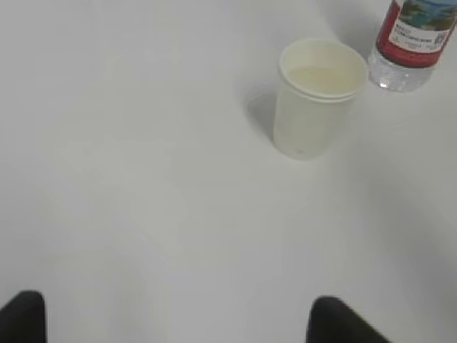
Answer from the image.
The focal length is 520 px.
What's the lateral misalignment of the cup relative to the jaws? (Unit: centimetres)
Should be 10.8 cm to the right.
What's the planar correction from the current tool axis to the bottle? (Unit: centimetres)
21.4 cm to the right and 4.7 cm up in the gripper's own frame.
How far does the hand have to reach forward to get level with the cup? (Unit: centimetres)
29.5 cm forward.
How far must the end effector move forward until its tips are level with the bottle? (Unit: centimetres)
37.6 cm.
